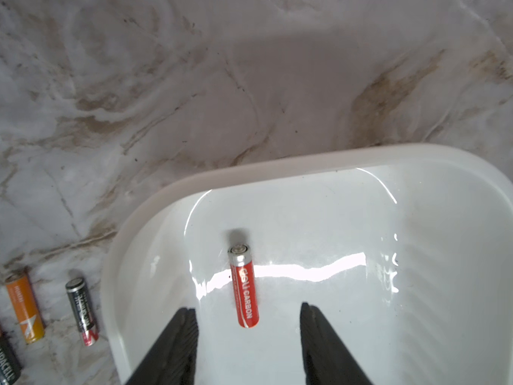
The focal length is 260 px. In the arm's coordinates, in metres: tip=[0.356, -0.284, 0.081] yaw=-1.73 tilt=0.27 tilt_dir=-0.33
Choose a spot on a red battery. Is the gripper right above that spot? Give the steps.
Red battery: at (240, 253)
Spot straight below the gripper: (245, 240)
Gap right in the image: about -0.003 m
Gap up in the image: about -0.006 m
Image right, in the arm's axes = (cos(yaw), sin(yaw)) = (cos(-1.73), sin(-1.73)) = (-0.159, -0.987)
Image up, in the arm's axes = (-sin(yaw), cos(yaw)) = (0.987, -0.159)
Move = gap right * image right + gap up * image up = -0.003 * (-0.159, -0.987) + (-0.006) * (0.987, -0.159) = (-0.005, 0.004) m
Target = tip + move = (0.356, -0.284) + (-0.005, 0.004) = (0.351, -0.280) m
Distance to move = sqrt((-0.005)^2 + 0.004^2) = 0.006 m
Lined up (within 0.02 m)? 0.006 < 0.02, so yes
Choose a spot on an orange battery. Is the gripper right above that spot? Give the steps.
Orange battery: at (18, 282)
Spot straight below the gripper: (245, 240)
Gap right in the image: about -0.142 m
Gap up in the image: about -0.024 m
Image right, in the arm's axes = (cos(yaw), sin(yaw)) = (cos(-1.73), sin(-1.73)) = (-0.159, -0.987)
Image up, in the arm's axes = (-sin(yaw), cos(yaw)) = (0.987, -0.159)
Move = gap right * image right + gap up * image up = -0.142 * (-0.159, -0.987) + (-0.024) * (0.987, -0.159) = (-0.001, 0.144) m
Target = tip + move = (0.356, -0.284) + (-0.001, 0.144) = (0.355, -0.140) m
Distance to move = sqrt((-0.001)^2 + 0.144^2) = 0.144 m
Lined up (within 0.02 m)? 0.144 >= 0.02, so no
